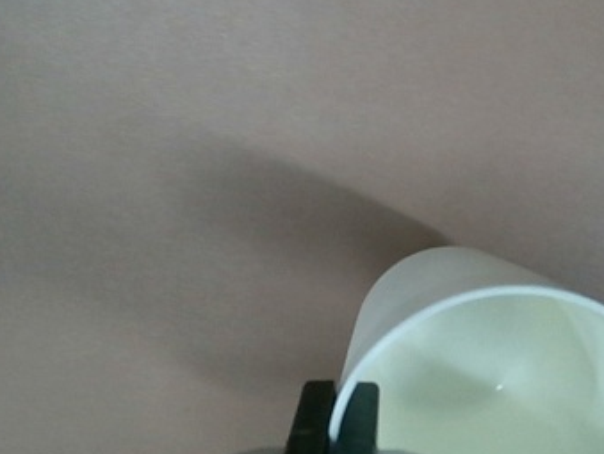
Q: Camera-to-spot at [139, 180] range? No need to be exact.
A: Roughly 234 millimeters.
Q: depth from camera for the spot at [262, 257]
No need to be exact.
A: The camera is 235 millimeters from the spot at [262, 257].
Q: Quick one: depth of the spot at [278, 387]? No need to be exact.
A: Around 241 millimeters.
Q: please estimate depth for the spot at [426, 390]
No need to be exact.
A: Looks like 218 millimeters.
Q: What's the distance from my viewpoint to the spot at [200, 445]? No need to be exact.
A: Looks like 246 millimeters.
